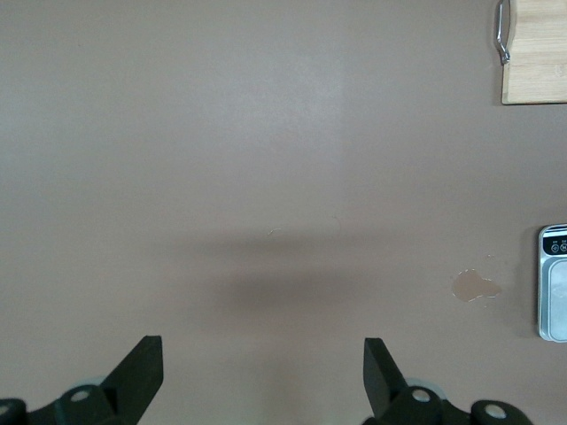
> the depth at the surface at 314,174 in m?
0.566
> Camera-to-surface at 239,80 range in m?
0.544
> Pick the nearer of the surface at 86,405 and the surface at 44,119.
surface at 86,405
